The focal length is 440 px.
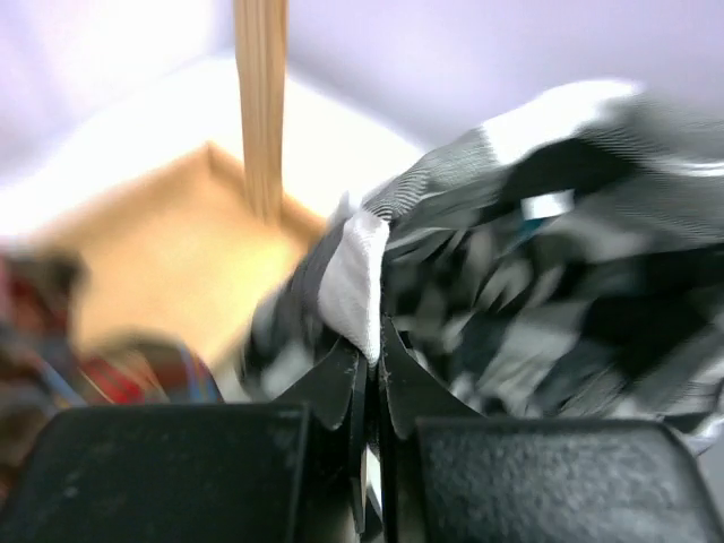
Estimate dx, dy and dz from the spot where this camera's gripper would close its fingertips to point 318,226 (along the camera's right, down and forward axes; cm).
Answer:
(-6.0, -7.3, 38.1)

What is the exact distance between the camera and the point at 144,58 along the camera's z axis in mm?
654

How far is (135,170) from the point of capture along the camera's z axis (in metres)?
0.60

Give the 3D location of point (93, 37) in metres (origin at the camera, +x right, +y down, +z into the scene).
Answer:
(-0.362, -0.309, 0.576)

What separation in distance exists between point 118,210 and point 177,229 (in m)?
0.07

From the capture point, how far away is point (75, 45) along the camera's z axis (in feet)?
1.84

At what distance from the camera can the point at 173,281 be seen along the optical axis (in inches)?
19.95

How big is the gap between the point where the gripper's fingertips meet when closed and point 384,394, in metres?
0.06

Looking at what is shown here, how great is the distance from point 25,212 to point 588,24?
2.344ft

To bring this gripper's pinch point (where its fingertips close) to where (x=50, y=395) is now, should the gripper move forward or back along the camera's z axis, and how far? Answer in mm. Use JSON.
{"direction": "forward", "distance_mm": 196}

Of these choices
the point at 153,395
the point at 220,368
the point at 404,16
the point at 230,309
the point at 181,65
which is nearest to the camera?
the point at 153,395

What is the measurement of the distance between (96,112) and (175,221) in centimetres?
24.4

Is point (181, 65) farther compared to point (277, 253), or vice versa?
point (181, 65)

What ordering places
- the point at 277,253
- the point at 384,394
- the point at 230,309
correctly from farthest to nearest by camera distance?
1. the point at 277,253
2. the point at 230,309
3. the point at 384,394

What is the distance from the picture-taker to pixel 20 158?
581mm

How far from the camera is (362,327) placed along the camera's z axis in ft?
0.35

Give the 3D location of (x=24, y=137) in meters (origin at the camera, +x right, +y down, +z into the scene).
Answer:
(-0.450, -0.177, 0.572)

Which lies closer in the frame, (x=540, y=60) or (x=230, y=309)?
(x=230, y=309)

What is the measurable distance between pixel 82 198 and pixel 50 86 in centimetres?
15.2

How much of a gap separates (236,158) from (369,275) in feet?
1.69

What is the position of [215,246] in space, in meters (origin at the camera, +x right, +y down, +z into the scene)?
(-0.187, -0.032, 0.543)

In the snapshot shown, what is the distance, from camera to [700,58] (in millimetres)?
479

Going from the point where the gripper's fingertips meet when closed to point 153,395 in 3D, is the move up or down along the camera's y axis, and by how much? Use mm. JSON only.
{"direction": "down", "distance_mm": 78}

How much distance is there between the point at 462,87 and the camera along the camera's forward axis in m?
0.66

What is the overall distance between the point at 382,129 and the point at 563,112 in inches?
26.12

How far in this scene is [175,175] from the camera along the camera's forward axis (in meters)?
0.55

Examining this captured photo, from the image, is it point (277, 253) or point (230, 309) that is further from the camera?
point (277, 253)
